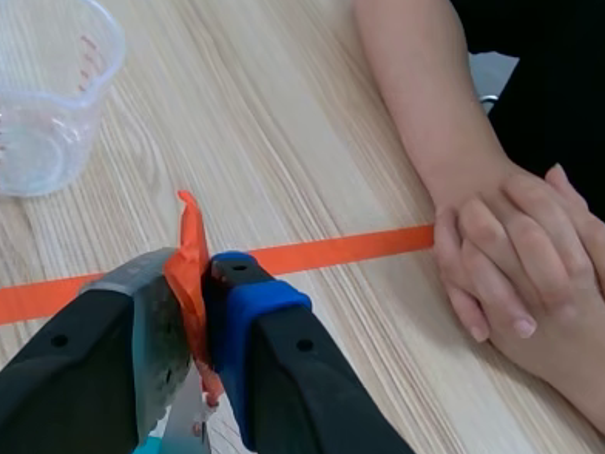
Given the point at [94, 423] and the point at [113, 6], return the one closer to the camera.

point at [94, 423]

which is deeper the point at [320, 51] or the point at [412, 368]

point at [320, 51]

Which is the far one, the point at [99, 389] or the point at [133, 226]?

point at [133, 226]

